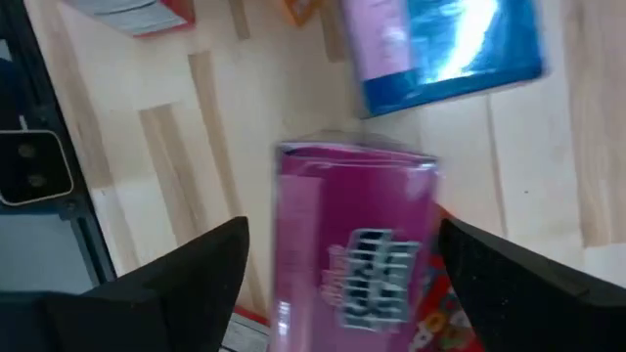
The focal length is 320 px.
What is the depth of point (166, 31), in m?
0.196
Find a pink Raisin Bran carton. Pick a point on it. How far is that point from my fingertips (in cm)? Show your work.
Where the fingertips would meet: at (344, 231), depth ≈ 10.9 cm
Pink Raisin Bran carton: at (355, 192), depth ≈ 8.0 cm
Forward = object depth − fingertip depth = 8.0 − 10.9 = -2.9 cm
Right of the fingertips ≈ 0.0 cm
Down from the fingertips ≈ -1.5 cm
Distance = √(forward² + right² + down²) = √((-2.9)² + 0.0² + (-1.5)²) = 3.3 cm
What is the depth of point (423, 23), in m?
0.075
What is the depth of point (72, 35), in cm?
20.3
